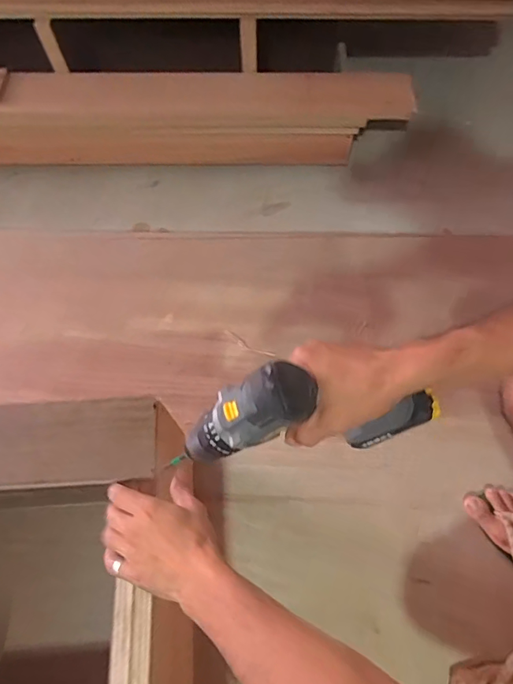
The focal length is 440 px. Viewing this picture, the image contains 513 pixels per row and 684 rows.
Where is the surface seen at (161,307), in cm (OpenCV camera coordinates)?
(-21.9, -7.9, 102.0)

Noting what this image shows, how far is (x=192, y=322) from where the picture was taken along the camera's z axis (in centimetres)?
98.9

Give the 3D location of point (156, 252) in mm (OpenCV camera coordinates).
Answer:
(-242, -215, 1070)

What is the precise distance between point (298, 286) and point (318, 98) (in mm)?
498

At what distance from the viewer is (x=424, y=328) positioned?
3.221ft

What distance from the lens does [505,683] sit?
0.670 metres

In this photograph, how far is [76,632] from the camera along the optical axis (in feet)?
2.419

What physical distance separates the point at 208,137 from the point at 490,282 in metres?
0.834

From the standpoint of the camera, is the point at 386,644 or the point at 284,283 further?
the point at 284,283

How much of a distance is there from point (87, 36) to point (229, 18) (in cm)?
37.9

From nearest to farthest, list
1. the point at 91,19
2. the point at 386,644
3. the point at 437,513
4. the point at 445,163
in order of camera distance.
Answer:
1. the point at 386,644
2. the point at 437,513
3. the point at 91,19
4. the point at 445,163

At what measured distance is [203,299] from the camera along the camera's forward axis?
39.73 inches

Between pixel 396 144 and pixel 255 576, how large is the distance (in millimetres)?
1209

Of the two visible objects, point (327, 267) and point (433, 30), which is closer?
point (327, 267)

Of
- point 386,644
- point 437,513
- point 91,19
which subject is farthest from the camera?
point 91,19

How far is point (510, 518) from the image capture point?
2.554 ft

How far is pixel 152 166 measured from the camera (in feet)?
4.415

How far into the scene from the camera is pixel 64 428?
1.818 ft

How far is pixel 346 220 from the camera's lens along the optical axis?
1.361 m

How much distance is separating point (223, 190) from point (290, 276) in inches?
21.22

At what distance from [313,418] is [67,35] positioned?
1.279 m

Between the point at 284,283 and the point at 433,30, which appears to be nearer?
the point at 284,283

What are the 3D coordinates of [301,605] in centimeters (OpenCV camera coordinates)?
(8.0, 46.3, 77.8)
